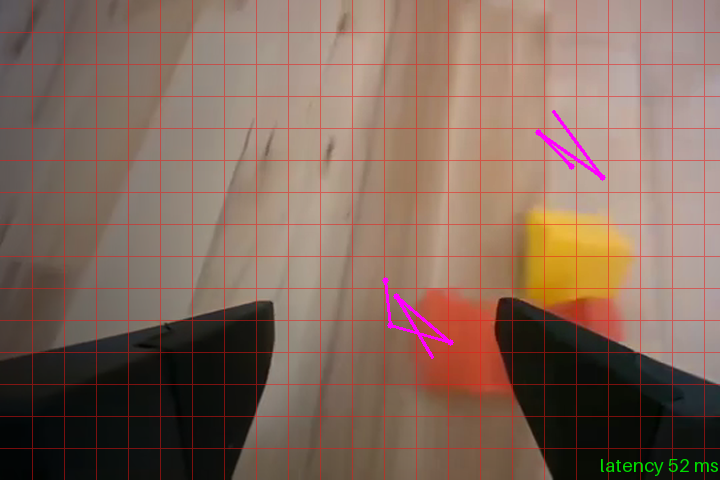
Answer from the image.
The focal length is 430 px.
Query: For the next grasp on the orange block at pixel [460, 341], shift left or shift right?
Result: Right
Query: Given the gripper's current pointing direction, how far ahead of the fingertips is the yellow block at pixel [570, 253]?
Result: Approximately 1.9 inches
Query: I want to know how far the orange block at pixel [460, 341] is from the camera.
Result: Approximately 5.8 inches
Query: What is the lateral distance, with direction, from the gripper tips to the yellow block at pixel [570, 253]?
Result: Right 2.8 inches
